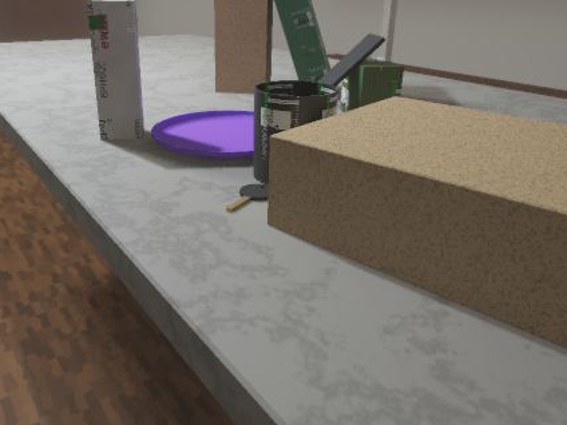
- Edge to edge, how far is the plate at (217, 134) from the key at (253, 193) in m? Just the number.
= 0.056
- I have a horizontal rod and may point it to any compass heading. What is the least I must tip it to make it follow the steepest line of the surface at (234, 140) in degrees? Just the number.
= 0
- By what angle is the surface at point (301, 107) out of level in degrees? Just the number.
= 90
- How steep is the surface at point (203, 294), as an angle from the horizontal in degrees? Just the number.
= 0
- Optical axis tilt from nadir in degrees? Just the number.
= 65
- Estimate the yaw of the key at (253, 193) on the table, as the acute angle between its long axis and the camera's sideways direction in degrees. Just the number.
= 77
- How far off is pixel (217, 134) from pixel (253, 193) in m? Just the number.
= 0.164
